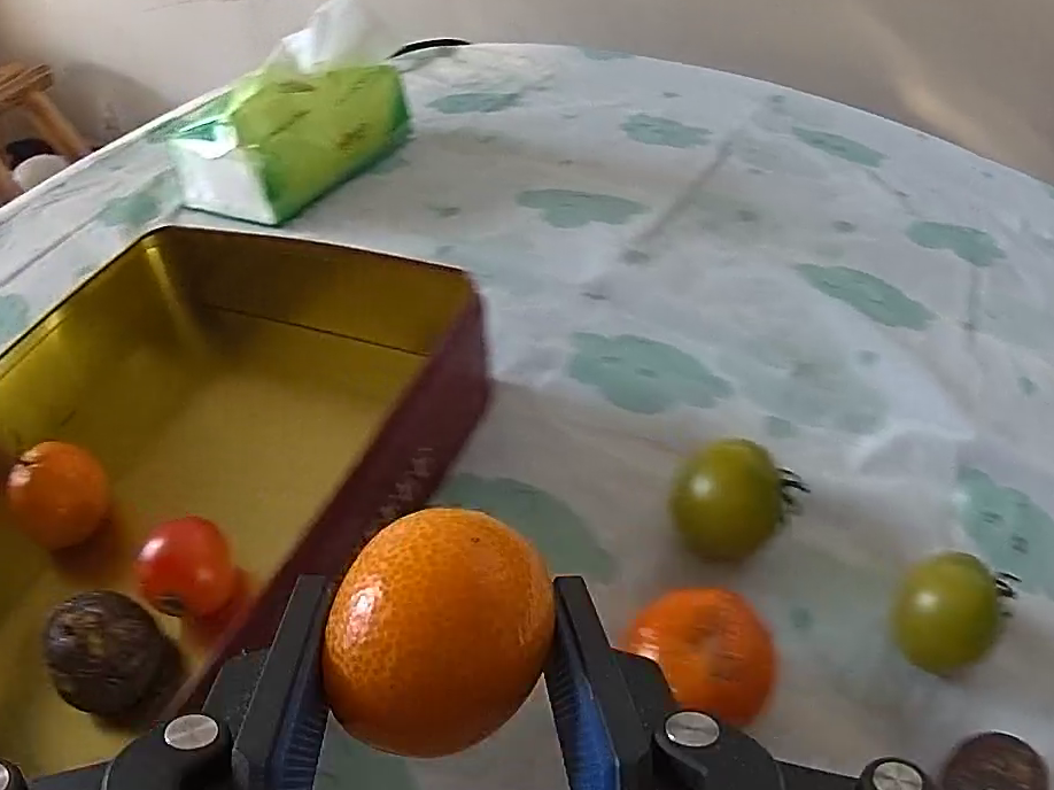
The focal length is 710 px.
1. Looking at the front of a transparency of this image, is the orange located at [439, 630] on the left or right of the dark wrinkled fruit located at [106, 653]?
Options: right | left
right
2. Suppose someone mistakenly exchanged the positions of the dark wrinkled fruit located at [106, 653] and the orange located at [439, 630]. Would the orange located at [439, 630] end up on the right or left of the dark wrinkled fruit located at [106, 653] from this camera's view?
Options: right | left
left
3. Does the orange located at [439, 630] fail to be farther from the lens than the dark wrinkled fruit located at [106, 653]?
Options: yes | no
yes
